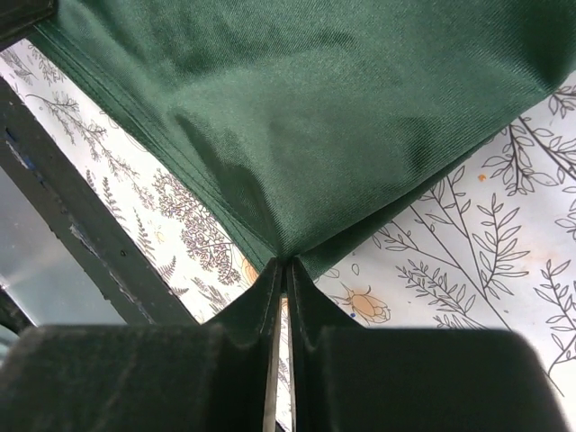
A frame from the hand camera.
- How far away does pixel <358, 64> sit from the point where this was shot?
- I'd estimate 113 mm.
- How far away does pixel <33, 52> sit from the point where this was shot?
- I'd estimate 216 mm.
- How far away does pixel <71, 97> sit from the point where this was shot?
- I'd estimate 217 mm.
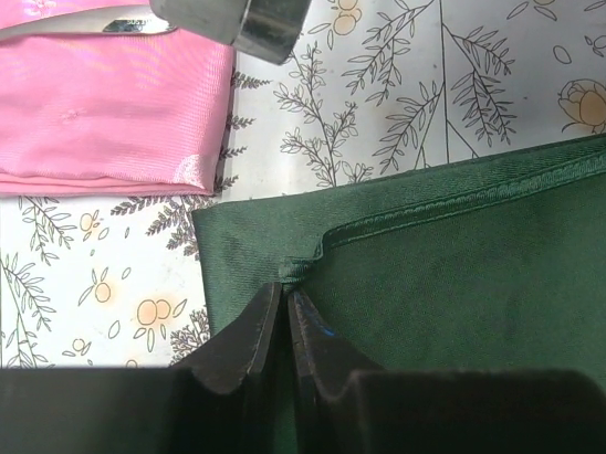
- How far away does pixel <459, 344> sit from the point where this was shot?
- I'd estimate 156 mm.
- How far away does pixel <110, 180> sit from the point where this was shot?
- I'd estimate 182 mm.
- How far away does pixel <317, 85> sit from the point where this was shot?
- I'd estimate 184 mm.
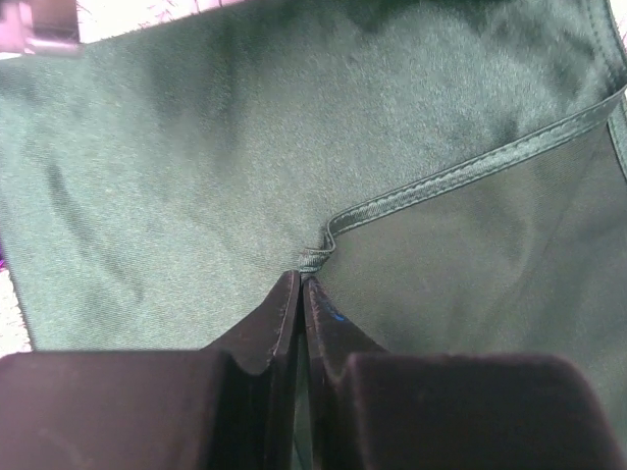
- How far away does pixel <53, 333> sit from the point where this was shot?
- I'd estimate 159 mm.
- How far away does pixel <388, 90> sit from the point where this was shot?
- I'd estimate 148 mm.
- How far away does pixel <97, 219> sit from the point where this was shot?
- I'd estimate 155 mm.
